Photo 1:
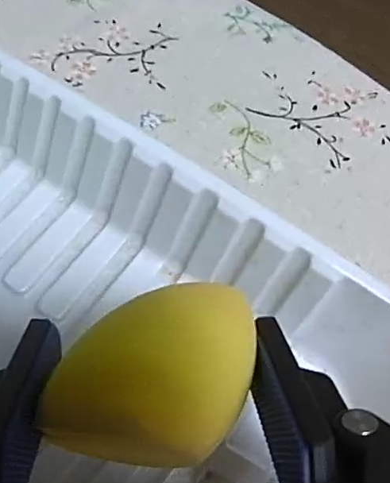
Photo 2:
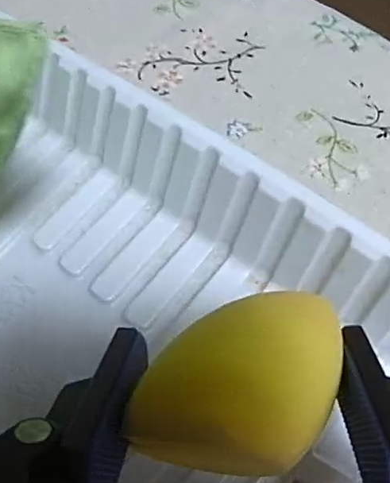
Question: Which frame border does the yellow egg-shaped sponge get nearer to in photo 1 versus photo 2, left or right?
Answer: left

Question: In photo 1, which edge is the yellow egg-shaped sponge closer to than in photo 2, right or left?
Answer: left

